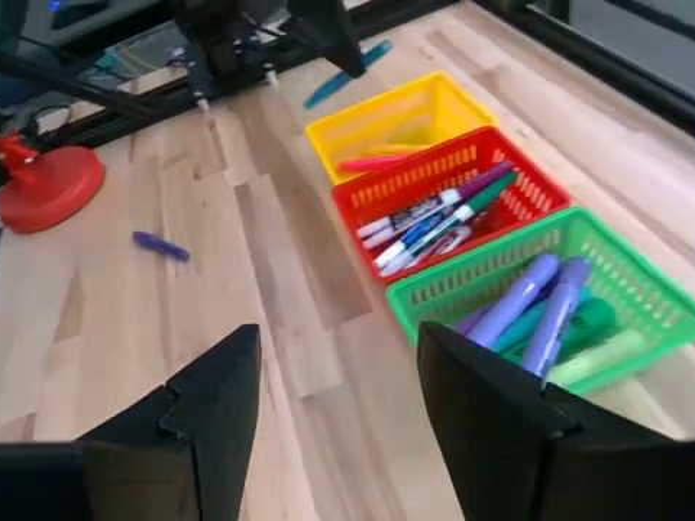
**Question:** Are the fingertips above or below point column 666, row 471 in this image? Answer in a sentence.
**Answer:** The fingertips appear above point column 666, row 471 in the image.

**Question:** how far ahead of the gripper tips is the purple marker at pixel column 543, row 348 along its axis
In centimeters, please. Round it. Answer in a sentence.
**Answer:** To be level with the purple marker at pixel column 543, row 348, the gripper must still advance 16 cm.

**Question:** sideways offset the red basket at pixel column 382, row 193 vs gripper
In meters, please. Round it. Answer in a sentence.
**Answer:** The sideways correction needed to align the end effector with the red basket at pixel column 382, row 193 is 0.06 m to the right.

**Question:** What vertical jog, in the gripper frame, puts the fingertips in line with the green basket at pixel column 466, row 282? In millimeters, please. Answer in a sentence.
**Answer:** The TCP, moving up or down in the tool frame to center on the green basket at pixel column 466, row 282, needs to go 78 mm down.

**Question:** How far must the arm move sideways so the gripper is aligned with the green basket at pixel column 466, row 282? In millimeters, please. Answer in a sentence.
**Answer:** The left/right gap between the gripper fingers and the green basket at pixel column 466, row 282 measures 109 mm to the right.

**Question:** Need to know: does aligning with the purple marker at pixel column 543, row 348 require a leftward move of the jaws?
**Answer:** nope

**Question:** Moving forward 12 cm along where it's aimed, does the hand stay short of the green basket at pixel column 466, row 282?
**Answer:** yep

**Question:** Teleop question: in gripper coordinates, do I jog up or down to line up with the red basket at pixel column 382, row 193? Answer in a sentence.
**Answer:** To aim directly at the red basket at pixel column 382, row 193, the end effector must shift, in its own frame, down.

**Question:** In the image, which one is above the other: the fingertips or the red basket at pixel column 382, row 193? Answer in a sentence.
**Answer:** In the image, the red basket at pixel column 382, row 193 is above the fingertips.

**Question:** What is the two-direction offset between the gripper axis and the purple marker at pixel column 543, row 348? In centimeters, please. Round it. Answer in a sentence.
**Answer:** To line the gripper up with the purple marker at pixel column 543, row 348 in its own frame, it should move 14 cm to the right and 10 cm down.

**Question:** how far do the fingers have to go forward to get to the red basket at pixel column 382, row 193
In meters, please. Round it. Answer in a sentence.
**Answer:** Moving straight along its axis, the tool tip reaches the level of the red basket at pixel column 382, row 193 after 0.32 m.

